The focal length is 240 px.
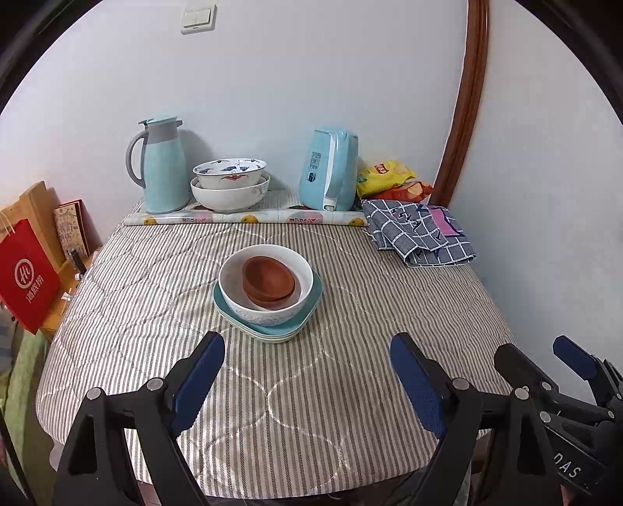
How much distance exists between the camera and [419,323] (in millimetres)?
364

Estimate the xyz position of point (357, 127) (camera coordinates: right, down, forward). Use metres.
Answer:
(0.141, -0.404, 0.579)

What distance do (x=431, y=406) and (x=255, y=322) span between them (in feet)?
0.78

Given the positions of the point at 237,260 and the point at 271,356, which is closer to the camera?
the point at 271,356

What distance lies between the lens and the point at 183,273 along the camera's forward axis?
1.264 ft

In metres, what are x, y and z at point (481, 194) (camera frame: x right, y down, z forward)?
(0.527, -0.229, 0.557)

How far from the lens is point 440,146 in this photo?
0.63 meters

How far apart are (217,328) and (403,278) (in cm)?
34.8

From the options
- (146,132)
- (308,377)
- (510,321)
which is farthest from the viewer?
(510,321)

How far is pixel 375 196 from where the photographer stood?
2.035 ft

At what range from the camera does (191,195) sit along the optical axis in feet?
1.88

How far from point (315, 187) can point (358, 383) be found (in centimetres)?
43.2

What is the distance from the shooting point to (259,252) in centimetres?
34.0

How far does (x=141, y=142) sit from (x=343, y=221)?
2.005 feet

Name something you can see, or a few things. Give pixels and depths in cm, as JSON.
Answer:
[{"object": "counter", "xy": [312, 389], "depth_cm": 27.0}, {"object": "pale-blue electric kettle", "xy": [329, 171], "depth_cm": 49.9}, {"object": "pale-blue thermos jug", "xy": [163, 167], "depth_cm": 44.5}]

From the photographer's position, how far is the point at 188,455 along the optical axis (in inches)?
7.12

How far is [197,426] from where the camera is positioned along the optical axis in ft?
0.69
